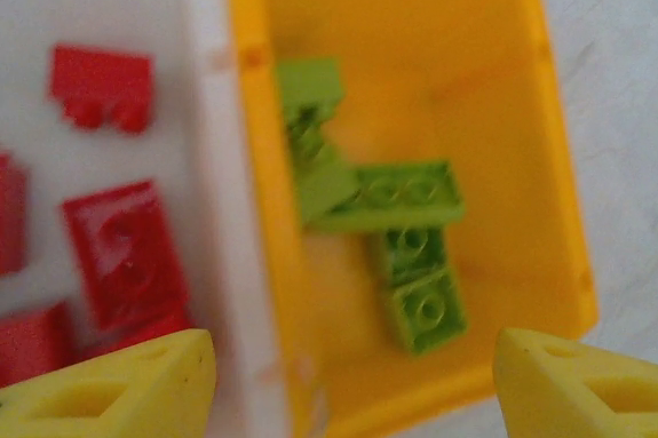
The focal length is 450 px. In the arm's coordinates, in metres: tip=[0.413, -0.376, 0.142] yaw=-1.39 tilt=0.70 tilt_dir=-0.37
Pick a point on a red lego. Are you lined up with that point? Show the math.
Red lego: pixel (98, 85)
Where the gripper would land if lowered straight down: (302, 325)
Offset right in the image ≈ -0.059 m
Offset up in the image ≈ 0.077 m
Image right, in the arm's axes = (cos(yaw), sin(yaw)) = (cos(-1.39), sin(-1.39)) = (0.180, -0.984)
Image up, in the arm's axes = (-sin(yaw), cos(yaw)) = (0.984, 0.180)
Move = offset right × image right + offset up × image up = -0.059 × (0.180, -0.984) + 0.077 × (0.984, 0.180) = (0.065, 0.072) m
Target = tip + move = (0.413, -0.376) + (0.065, 0.072) = (0.478, -0.304) m
Distance to move = √(0.065² + 0.072²) = 0.097 m
Lined up (within 0.02 m)? 0.097 ≥ 0.02, so no
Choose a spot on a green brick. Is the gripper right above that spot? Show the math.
Green brick: pixel (423, 307)
Where the gripper would land if lowered straight down: (302, 325)
Offset right in the image ≈ 0.075 m
Offset up in the image ≈ -0.007 m (measured in the arm's xy plane; from this camera angle, the point appears above the landing spot)
Image right, in the arm's axes = (cos(yaw), sin(yaw)) = (cos(-1.39), sin(-1.39)) = (0.180, -0.984)
Image up, in the arm's axes = (-sin(yaw), cos(yaw)) = (0.984, 0.180)
Move = offset right × image right + offset up × image up = 0.075 × (0.180, -0.984) + (-0.007) × (0.984, 0.180) = (0.007, -0.075) m
Target = tip + move = (0.413, -0.376) + (0.007, -0.075) = (0.420, -0.451) m
Distance to move = √(0.007² + (-0.075)²) = 0.075 m
Lined up (within 0.02 m)? 0.075 ≥ 0.02, so no
